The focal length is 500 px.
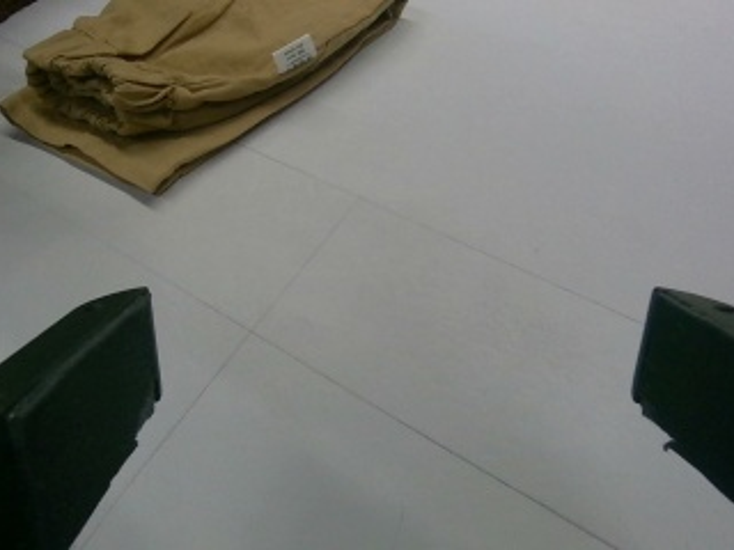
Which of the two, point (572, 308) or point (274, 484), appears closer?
point (274, 484)

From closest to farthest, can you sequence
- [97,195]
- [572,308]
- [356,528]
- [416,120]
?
[356,528]
[572,308]
[97,195]
[416,120]

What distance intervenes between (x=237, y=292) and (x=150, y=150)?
0.11 metres

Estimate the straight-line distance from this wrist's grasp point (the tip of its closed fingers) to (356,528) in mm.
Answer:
110

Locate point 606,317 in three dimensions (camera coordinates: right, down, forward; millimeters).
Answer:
(107, 19, 227)

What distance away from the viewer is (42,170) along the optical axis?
27.9 centimetres

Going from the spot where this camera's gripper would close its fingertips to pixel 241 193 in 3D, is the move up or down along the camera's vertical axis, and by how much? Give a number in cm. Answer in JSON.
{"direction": "up", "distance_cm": 5.1}

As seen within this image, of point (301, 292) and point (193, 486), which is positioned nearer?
point (193, 486)

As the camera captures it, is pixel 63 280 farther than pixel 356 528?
Yes

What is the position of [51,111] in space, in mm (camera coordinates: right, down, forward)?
(-191, -99, 292)

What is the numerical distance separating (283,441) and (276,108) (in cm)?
19.1

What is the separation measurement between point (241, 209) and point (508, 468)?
177 mm

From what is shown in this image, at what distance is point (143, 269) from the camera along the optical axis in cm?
24.3

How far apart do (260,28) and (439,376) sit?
0.841 ft

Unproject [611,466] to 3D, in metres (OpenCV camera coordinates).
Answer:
(0.093, 0.073, 0.192)

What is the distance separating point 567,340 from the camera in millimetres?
221

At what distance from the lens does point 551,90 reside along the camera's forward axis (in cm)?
31.1

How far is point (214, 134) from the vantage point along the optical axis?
0.28m

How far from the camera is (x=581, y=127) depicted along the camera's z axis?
0.29m

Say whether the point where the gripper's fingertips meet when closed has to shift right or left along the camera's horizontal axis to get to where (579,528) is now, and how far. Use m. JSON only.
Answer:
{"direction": "right", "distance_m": 0.072}

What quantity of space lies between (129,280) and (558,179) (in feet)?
0.75

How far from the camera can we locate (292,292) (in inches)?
9.27

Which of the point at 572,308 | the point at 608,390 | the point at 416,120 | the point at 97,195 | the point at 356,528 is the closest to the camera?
the point at 356,528

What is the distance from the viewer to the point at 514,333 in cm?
22.3

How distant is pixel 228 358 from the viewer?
21.8 cm

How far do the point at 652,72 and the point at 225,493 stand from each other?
1.119ft

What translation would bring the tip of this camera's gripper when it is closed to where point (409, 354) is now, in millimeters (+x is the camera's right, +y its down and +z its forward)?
(14, 28, 106)
